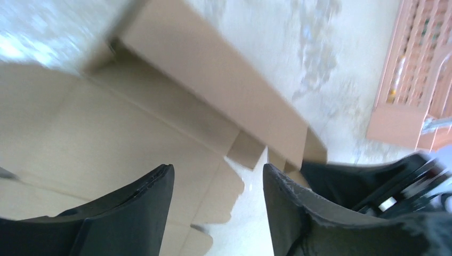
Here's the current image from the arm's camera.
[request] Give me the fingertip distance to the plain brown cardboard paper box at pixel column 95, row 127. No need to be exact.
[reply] Around 13 centimeters
